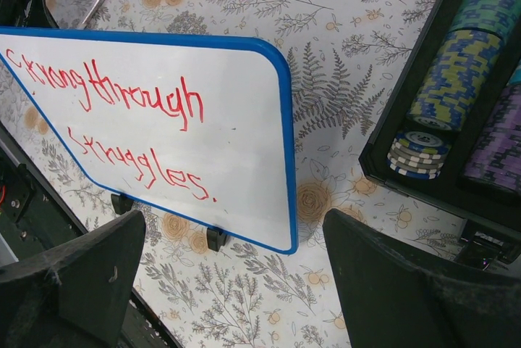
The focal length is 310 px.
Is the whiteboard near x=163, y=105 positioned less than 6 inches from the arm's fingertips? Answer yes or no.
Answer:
Yes
